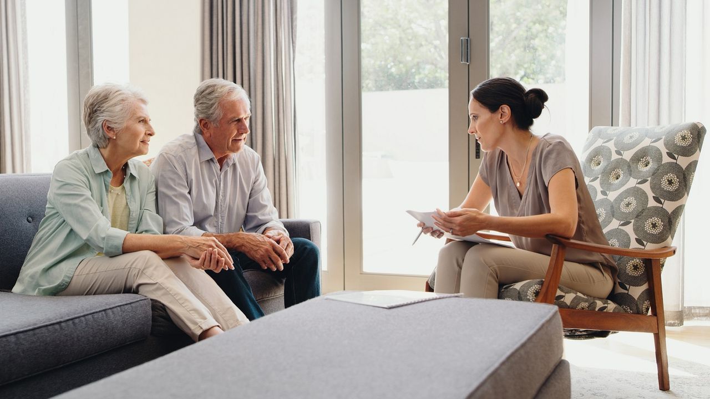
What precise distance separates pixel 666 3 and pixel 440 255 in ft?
6.62

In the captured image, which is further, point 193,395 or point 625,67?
point 625,67

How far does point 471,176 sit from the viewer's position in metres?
3.64

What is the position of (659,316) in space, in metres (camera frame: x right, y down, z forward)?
(1.12, 0.43, 2.21)

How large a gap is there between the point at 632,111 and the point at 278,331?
2.65 metres

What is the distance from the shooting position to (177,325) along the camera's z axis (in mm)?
1936

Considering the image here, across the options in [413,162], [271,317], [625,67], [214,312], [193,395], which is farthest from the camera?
[413,162]

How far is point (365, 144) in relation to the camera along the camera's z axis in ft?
12.9

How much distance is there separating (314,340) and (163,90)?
3.28 metres

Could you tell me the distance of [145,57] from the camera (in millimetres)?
4105

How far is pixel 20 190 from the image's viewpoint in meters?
2.27

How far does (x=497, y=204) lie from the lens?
2.46m

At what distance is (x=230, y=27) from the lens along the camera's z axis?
3975 mm

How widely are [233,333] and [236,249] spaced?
1.04m

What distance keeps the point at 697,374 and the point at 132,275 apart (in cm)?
228

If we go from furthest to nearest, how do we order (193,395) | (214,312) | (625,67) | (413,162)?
(413,162)
(625,67)
(214,312)
(193,395)

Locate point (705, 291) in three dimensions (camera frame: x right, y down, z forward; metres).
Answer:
(1.89, 0.50, 3.24)

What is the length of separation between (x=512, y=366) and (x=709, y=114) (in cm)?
268

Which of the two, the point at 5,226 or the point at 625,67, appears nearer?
the point at 5,226

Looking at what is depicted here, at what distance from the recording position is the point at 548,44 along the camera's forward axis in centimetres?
347

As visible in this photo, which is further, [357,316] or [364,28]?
[364,28]

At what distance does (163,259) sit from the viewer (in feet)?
6.81

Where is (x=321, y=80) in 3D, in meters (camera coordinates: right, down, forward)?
(-0.22, -0.80, 4.02)
